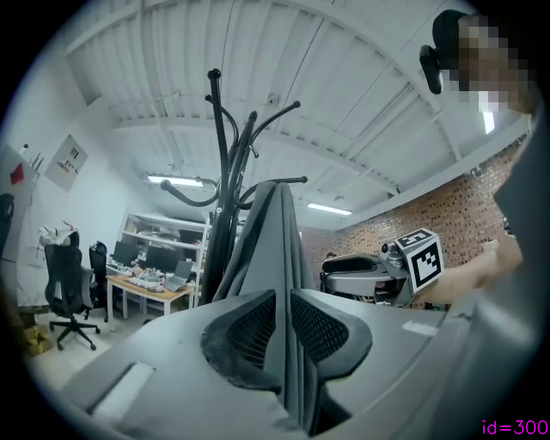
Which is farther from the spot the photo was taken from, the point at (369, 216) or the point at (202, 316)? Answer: point at (369, 216)
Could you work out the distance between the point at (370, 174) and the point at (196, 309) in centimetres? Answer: 270.9
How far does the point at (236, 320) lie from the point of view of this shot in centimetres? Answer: 6.2
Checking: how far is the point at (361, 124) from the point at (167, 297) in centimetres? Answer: 308.1
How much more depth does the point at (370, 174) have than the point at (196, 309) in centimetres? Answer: 191.6
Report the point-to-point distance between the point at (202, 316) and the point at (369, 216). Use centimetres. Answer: 374.9
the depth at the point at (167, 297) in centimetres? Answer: 104.2
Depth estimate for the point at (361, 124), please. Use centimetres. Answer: 126.2
